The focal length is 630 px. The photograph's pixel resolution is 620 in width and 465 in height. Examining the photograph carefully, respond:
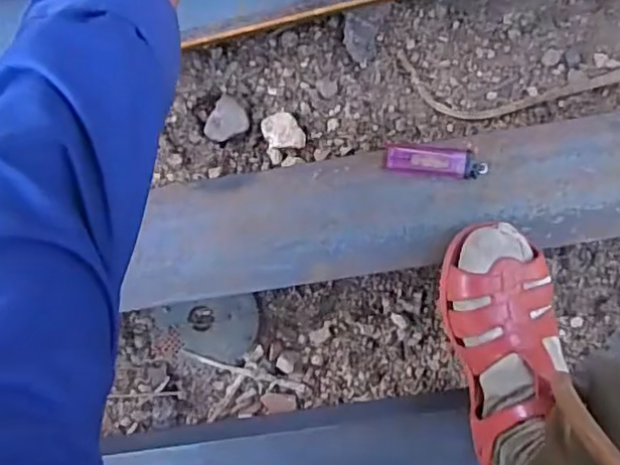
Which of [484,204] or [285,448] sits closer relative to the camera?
[484,204]

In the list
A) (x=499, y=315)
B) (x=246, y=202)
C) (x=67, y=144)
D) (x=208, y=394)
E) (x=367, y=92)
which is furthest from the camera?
(x=208, y=394)

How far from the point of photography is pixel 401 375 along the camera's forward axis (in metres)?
0.63

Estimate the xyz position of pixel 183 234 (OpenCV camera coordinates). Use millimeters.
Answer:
(-107, 1, 534)

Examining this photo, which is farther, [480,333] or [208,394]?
[208,394]

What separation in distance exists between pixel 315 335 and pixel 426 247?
6.84 inches

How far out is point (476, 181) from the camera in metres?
0.51

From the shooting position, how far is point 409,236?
1.705 feet

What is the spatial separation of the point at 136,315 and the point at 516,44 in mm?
450

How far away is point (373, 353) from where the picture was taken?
63.4 cm

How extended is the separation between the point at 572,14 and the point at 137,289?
0.45 metres

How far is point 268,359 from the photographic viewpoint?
636 mm

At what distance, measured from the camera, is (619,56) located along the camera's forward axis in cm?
56.3

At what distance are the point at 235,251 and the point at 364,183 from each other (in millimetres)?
123

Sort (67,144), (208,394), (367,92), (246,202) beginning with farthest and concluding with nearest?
(208,394), (367,92), (246,202), (67,144)

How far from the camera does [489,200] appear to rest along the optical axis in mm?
511

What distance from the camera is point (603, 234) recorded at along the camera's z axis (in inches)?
19.99

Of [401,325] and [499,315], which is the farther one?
[401,325]

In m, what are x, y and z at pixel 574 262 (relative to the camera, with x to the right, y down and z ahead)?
(0.249, 0.028, 0.593)

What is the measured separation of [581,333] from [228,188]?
36.5cm

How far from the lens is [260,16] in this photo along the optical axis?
0.57 metres

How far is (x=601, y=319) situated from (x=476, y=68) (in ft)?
0.88

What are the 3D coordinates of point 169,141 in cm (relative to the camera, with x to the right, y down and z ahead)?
(-13.7, -8.9, 61.7)
